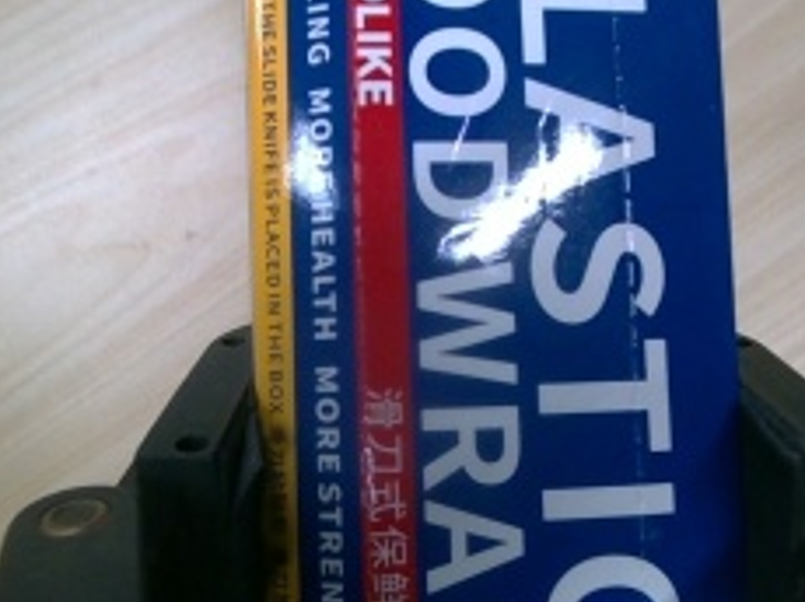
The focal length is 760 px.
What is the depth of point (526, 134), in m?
0.08
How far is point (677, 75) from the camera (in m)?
0.09
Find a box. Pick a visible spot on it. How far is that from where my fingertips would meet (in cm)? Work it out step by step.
Where the fingertips would meet: at (471, 372), depth ~ 11.2 cm
Box: at (498, 344), depth ~ 8.3 cm
Forward = object depth - fingertip depth = 8.3 - 11.2 = -2.9 cm
Right of the fingertips ~ 0.0 cm
Down from the fingertips ~ -0.5 cm
Straight-line distance = sqrt(forward**2 + right**2 + down**2) = sqrt((-2.9)**2 + 0.0**2 + (-0.5)**2) = 2.9 cm
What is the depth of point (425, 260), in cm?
8.3
